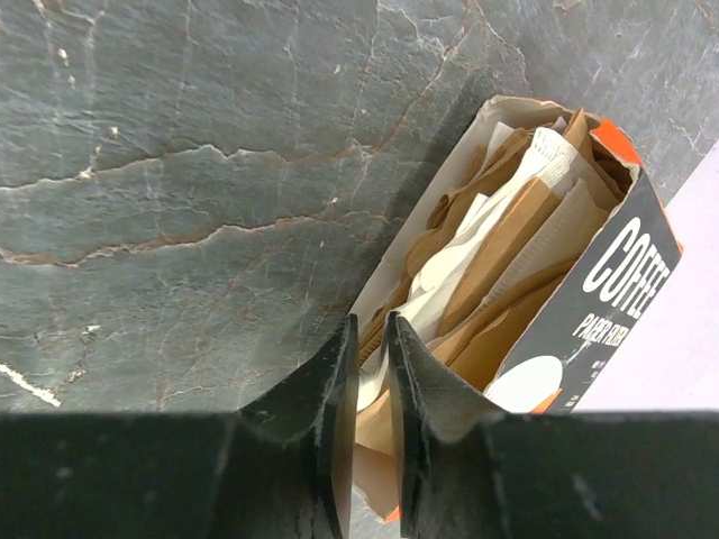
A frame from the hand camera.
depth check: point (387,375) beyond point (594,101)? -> Nope
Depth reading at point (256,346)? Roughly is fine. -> 16 centimeters
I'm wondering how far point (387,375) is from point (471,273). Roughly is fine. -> 4 centimeters
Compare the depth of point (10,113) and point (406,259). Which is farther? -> Point (406,259)
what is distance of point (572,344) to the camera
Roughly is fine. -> 18 centimeters
